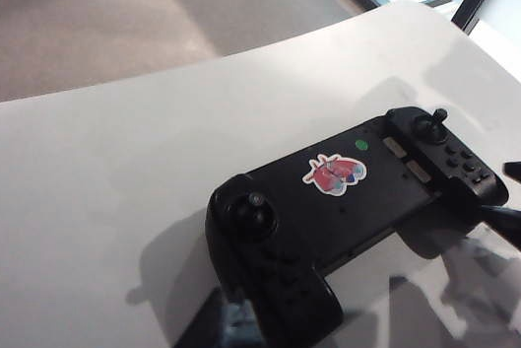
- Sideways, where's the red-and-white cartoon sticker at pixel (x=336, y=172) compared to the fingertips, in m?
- Maybe 0.055m right.
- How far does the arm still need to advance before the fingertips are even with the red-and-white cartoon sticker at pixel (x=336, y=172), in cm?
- Something like 19.7cm.
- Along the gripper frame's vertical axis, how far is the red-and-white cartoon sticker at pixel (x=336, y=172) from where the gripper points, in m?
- Shift 0.103m down.
